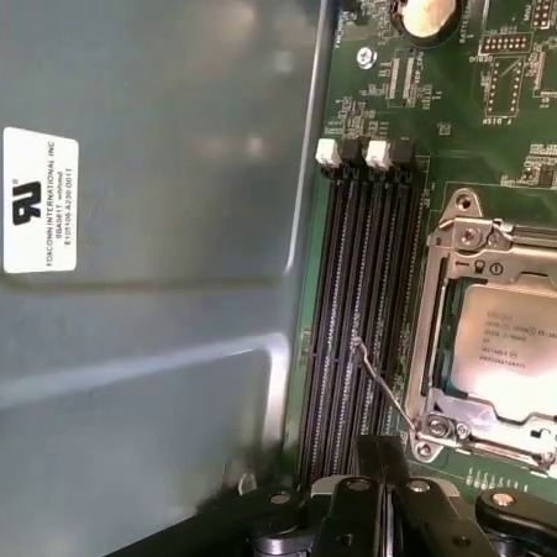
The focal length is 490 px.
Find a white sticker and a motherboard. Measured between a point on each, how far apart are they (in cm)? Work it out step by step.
White sticker: pixel (40, 161), depth ≈ 10.4 cm
Motherboard: pixel (526, 185), depth ≈ 16.5 cm
Offset across the image ≈ 12.8 cm
Depth offset = 16.5 - 10.4 = 6.1 cm
Straight-line distance = sqrt(offset across the image^2 + depth offset^2) = sqrt(12.8^2 + 6.1^2) = 14.2 cm
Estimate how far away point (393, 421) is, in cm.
19.0
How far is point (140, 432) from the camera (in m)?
0.147
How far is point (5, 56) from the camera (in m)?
0.095
